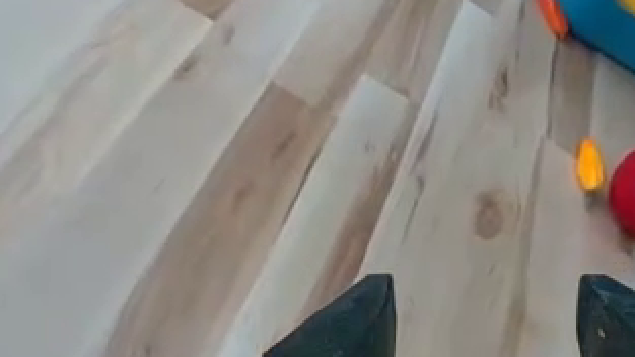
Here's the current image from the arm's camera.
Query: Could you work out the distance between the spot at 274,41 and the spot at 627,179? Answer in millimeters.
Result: 244 mm
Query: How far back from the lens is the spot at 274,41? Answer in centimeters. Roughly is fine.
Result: 41 cm
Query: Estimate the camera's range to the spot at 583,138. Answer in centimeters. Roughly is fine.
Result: 47 cm
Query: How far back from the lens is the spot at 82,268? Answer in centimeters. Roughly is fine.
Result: 29 cm
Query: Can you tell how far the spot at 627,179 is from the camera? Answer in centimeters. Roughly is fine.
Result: 41 cm
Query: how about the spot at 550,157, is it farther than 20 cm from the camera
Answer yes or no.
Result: yes
